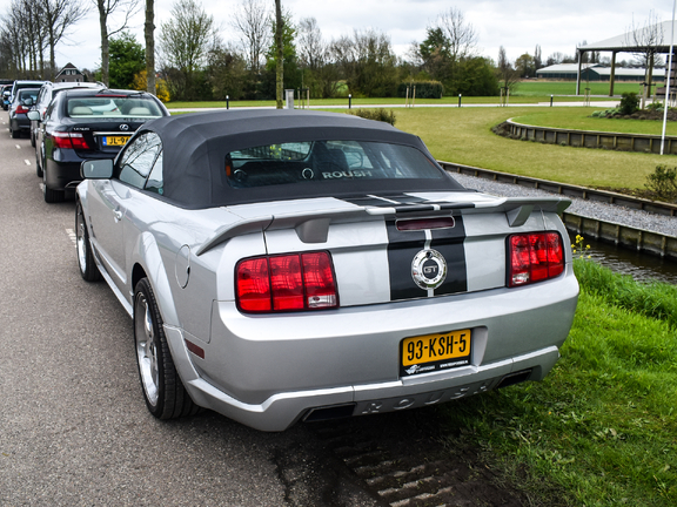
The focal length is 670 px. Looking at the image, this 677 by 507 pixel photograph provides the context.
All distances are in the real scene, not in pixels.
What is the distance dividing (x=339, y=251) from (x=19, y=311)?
3888 millimetres

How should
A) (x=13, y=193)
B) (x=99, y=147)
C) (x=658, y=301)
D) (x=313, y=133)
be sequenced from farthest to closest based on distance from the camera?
(x=13, y=193) > (x=99, y=147) > (x=658, y=301) > (x=313, y=133)

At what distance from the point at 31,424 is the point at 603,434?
3005 millimetres

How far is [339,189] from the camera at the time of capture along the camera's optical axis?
3.58 meters

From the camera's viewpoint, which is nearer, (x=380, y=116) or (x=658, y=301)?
(x=658, y=301)

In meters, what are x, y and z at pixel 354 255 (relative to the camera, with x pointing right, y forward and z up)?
(0.07, 2.80, -0.01)

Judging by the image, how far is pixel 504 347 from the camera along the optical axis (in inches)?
120

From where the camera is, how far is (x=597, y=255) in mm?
10530

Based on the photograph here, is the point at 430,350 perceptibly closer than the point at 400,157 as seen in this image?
Yes

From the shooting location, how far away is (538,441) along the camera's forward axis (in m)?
3.34

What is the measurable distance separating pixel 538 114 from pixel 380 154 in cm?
3145

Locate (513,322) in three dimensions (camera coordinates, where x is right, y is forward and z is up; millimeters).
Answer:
(792, 3040, -312)

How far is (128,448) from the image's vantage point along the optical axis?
11.0 ft

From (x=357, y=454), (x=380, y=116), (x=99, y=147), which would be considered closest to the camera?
(x=357, y=454)

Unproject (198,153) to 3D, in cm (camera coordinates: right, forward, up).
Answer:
(-76, 360, 54)

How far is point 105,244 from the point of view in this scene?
200 inches

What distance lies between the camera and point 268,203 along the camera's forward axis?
3.33 meters

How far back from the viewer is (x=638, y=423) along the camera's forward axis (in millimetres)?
3500

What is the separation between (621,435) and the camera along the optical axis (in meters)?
3.39

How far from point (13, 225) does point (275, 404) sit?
7.92 metres

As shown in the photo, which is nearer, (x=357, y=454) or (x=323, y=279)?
(x=323, y=279)

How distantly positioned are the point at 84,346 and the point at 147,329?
124 centimetres

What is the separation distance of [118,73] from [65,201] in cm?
5106
